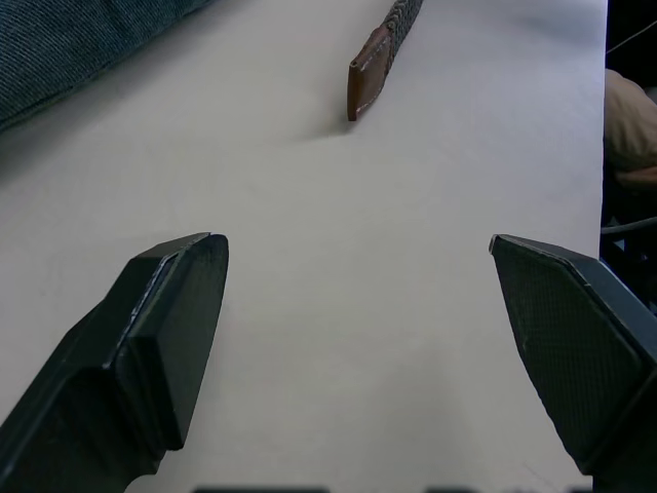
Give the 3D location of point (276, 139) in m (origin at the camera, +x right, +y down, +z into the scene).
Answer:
(-0.020, -0.041, 0.155)

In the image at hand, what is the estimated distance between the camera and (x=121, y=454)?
0.202 feet

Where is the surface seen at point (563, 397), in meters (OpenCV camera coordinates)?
(0.041, 0.026, 0.070)

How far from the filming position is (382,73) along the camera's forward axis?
0.179 meters

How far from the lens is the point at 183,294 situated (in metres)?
0.068

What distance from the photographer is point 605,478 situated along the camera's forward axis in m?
0.063

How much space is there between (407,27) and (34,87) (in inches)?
6.69

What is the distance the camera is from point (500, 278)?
9.7 centimetres

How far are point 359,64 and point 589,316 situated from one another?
12.5cm

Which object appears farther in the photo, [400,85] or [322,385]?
[400,85]

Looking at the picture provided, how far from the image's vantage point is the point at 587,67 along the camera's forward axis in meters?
0.263

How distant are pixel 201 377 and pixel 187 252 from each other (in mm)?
25

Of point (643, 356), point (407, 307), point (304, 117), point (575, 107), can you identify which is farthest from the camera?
point (575, 107)

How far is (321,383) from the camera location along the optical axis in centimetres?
10.7

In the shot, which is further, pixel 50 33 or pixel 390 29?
pixel 390 29

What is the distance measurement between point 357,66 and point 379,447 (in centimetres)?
13.0

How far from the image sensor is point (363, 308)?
12.2cm

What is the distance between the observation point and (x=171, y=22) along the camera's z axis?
0.163 metres

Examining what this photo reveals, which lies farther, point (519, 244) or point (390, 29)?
point (390, 29)

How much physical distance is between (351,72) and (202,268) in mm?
110

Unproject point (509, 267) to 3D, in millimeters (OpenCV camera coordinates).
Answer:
(40, 5, 90)

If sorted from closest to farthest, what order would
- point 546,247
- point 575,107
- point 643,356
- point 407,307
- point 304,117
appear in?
point 643,356
point 546,247
point 407,307
point 304,117
point 575,107

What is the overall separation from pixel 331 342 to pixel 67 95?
12.5cm
